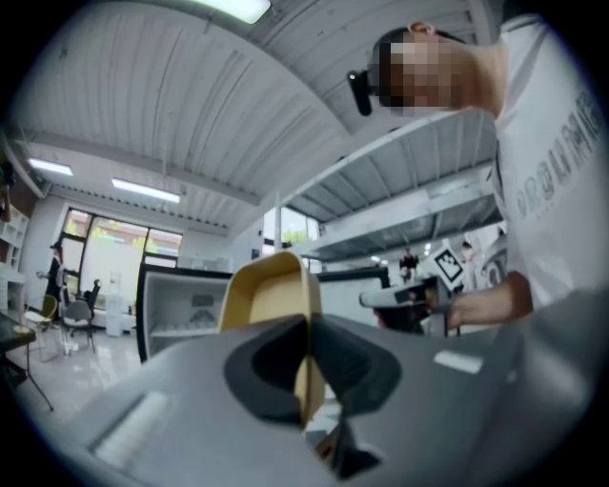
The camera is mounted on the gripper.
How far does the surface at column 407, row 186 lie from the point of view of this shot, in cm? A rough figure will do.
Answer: 91 cm.
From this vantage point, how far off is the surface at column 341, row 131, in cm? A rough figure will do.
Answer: 125 cm.
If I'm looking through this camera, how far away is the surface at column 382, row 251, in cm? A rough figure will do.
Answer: 101 cm.
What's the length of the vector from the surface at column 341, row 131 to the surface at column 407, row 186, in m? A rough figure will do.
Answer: 0.89 m.
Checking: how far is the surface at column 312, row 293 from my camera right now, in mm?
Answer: 128 mm.
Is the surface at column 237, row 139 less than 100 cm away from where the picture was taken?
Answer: No.
